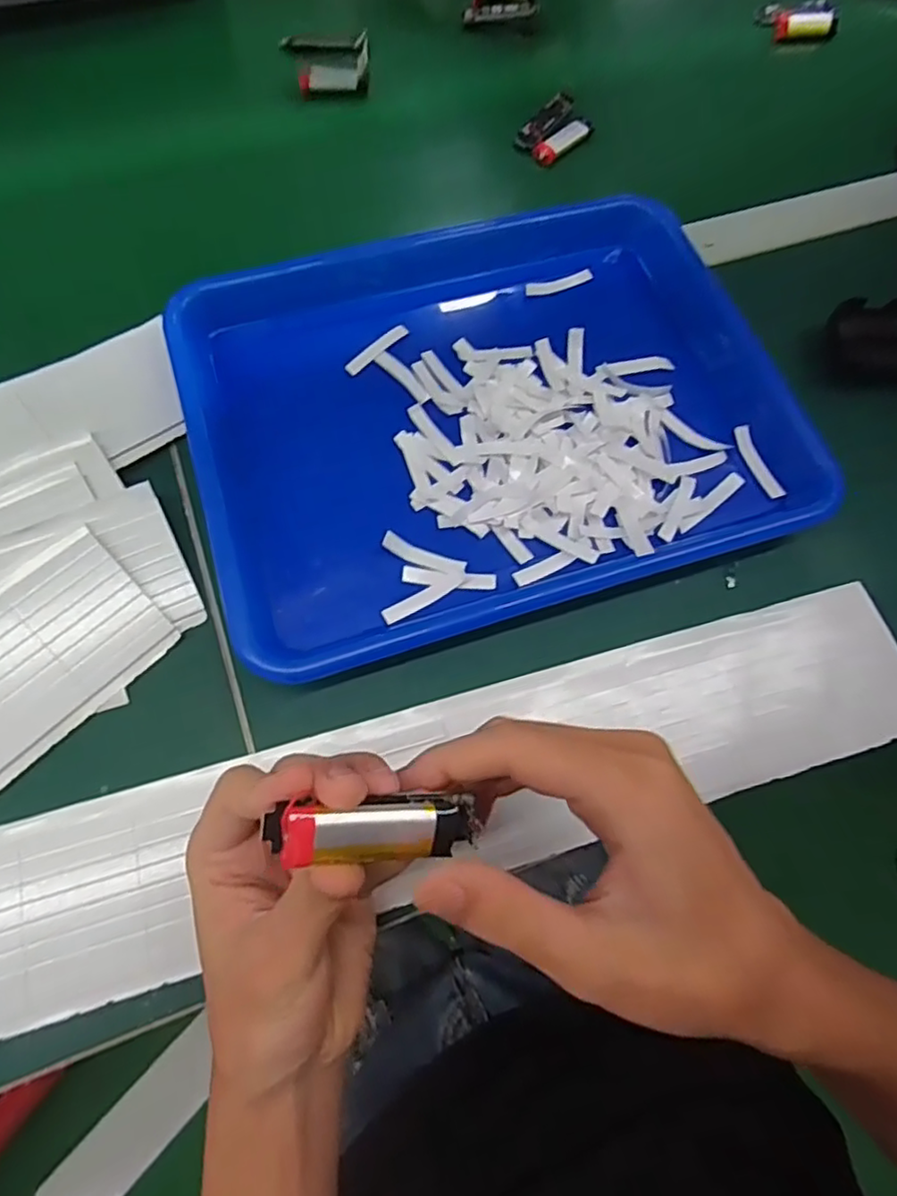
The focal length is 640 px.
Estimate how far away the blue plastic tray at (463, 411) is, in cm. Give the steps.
Opposite edges: (214, 569), (811, 419)
Physical span ≈ 36.9 cm
Span in the image = sqrt((811 - 214)^2 + (569 - 419)^2) = 616 px
Distance from the camera = focal length * physical span / span in the image = 640 * 36.9 / 616 = 38.3 cm
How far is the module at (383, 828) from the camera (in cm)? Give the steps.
Opposite edges: (261, 838), (477, 821)
Physical span ≈ 6.7 cm
Span in the image = sqrt((477 - 261)^2 + (838 - 821)^2) = 217 px
Distance from the camera = focal length * physical span / span in the image = 640 * 6.7 / 217 = 19.8 cm
